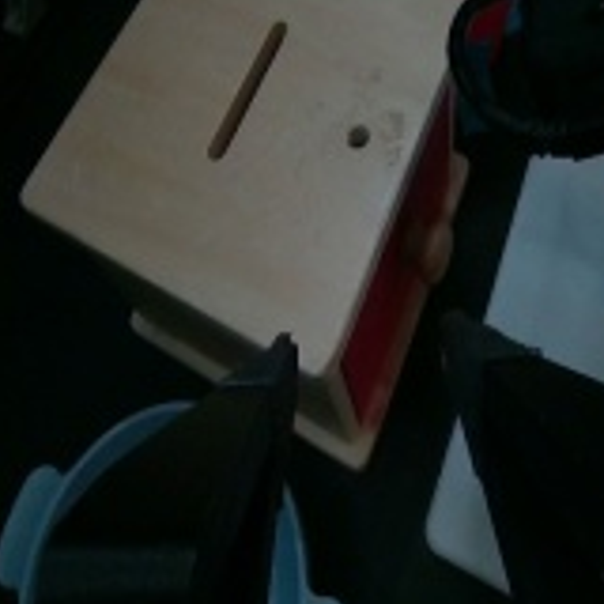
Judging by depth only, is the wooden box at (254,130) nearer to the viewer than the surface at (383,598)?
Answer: yes
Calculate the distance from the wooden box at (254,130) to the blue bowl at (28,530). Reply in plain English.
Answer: Approximately 16.5 cm.
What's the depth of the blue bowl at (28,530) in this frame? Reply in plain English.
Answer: Looks like 27.5 cm.
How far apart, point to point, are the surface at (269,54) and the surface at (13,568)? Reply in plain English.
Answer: I'd say 20.1 cm.
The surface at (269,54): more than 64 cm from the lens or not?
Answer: no
